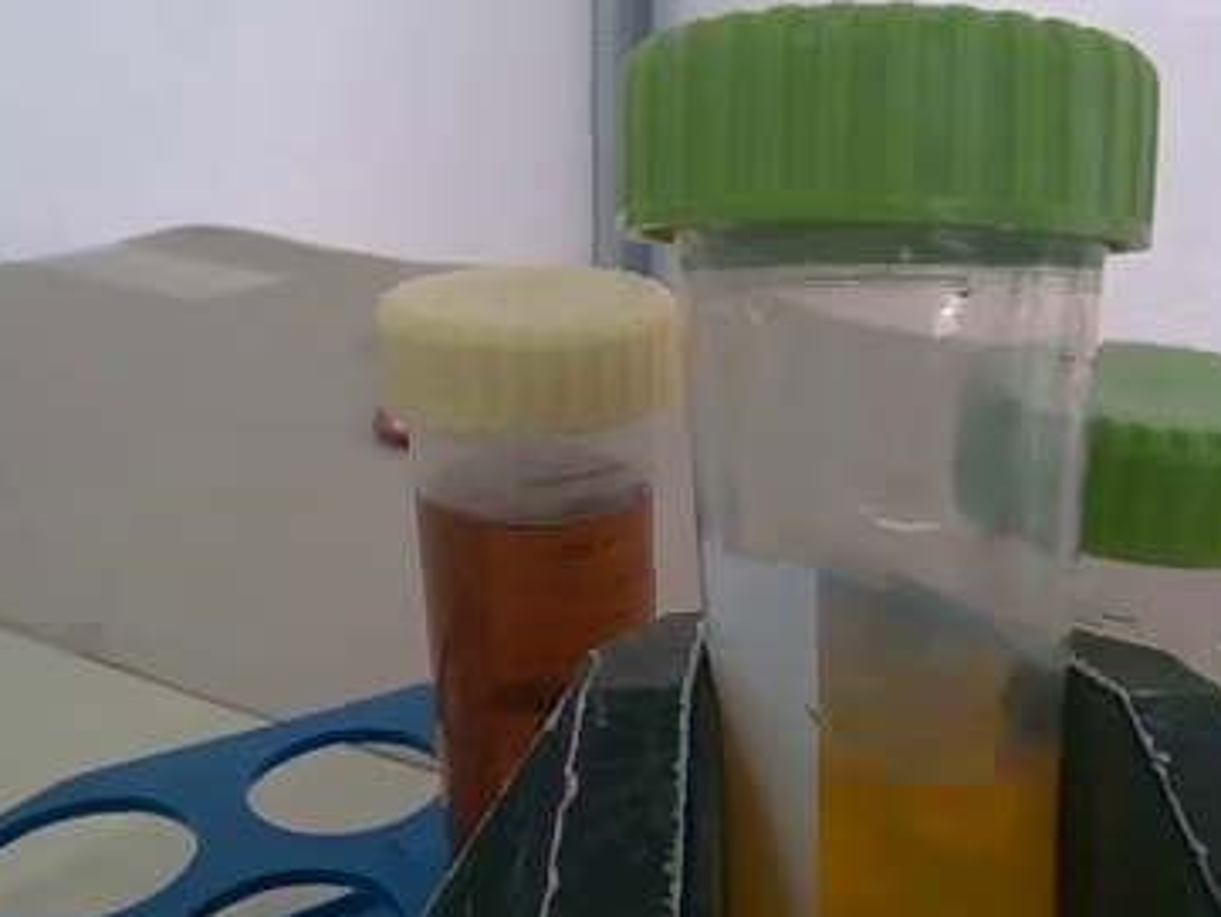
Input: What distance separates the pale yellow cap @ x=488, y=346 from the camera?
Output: Around 14.1 centimetres.
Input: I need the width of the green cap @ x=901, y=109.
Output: Around 1.1 centimetres.
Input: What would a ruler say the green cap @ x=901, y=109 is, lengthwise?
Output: Around 3.0 centimetres.
